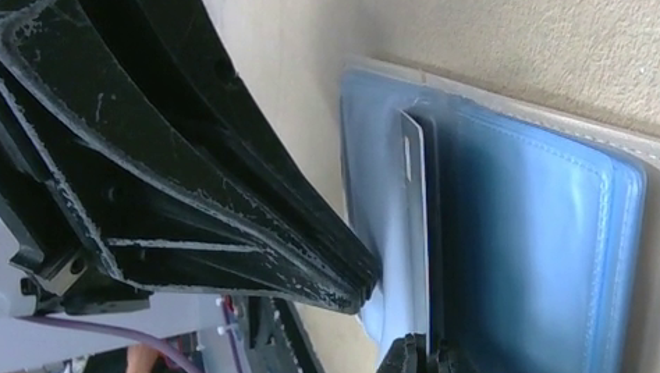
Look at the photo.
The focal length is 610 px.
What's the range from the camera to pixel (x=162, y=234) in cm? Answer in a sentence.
Pixel (x=162, y=234) appears at a camera distance of 19.7 centimeters.
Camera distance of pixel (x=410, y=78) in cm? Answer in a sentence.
In camera coordinates, pixel (x=410, y=78) has a depth of 18.2 centimeters.
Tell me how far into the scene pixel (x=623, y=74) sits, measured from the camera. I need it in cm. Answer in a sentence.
Seen from the camera, pixel (x=623, y=74) lies at a depth of 10.1 centimeters.
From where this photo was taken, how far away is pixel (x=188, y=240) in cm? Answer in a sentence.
Relative to the camera, pixel (x=188, y=240) sits at a depth of 19.4 centimeters.
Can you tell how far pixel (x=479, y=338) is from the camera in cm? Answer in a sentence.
Seen from the camera, pixel (x=479, y=338) lies at a depth of 15.0 centimeters.
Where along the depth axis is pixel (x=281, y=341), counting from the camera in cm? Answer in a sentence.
By my estimate, pixel (x=281, y=341) is 41.9 centimeters from the camera.
